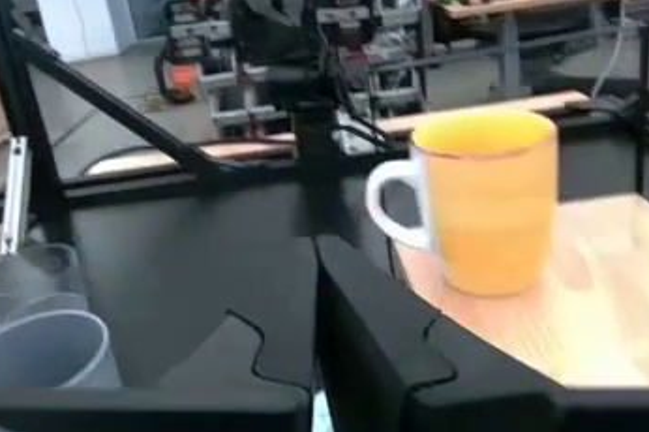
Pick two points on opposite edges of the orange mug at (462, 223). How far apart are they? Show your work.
Physical span ≈ 11.5 cm
Opposite edges: (462, 111), (462, 290)
Apparent span = 290 - 111 = 179 px
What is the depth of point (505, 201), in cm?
34.8
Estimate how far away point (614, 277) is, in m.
0.381
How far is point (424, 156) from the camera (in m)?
0.364
